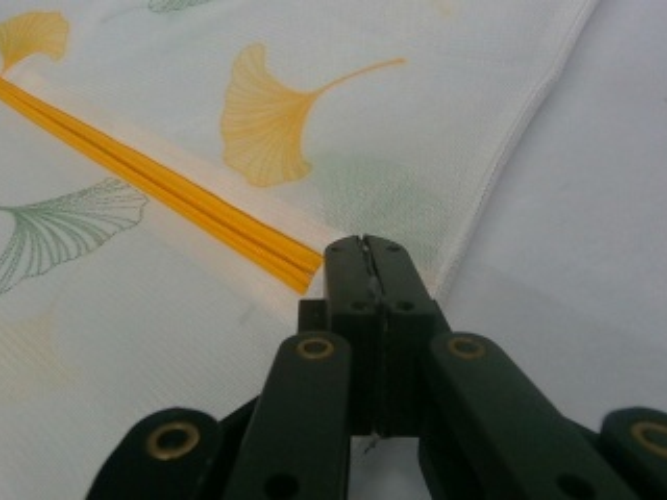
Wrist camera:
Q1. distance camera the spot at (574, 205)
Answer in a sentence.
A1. In camera coordinates, the spot at (574, 205) has a depth of 109mm.

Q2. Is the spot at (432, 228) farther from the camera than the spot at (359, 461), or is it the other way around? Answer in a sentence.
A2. As for the spot at (432, 228) and the spot at (359, 461), the farther away is the spot at (432, 228).

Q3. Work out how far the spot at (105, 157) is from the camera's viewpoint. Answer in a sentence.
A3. The spot at (105, 157) sits 158mm from the camera.

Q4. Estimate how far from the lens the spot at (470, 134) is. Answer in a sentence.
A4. From the viewpoint of this photo, the spot at (470, 134) is 122mm away.

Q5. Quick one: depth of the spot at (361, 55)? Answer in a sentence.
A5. Judging by eye, the spot at (361, 55) is 143mm from the camera.

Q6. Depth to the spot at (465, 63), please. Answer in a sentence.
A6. The z-distance from the camera to the spot at (465, 63) is 132mm.

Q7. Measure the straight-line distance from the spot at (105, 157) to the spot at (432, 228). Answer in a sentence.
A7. The real-world distance between the spot at (105, 157) and the spot at (432, 228) is approximately 117mm.

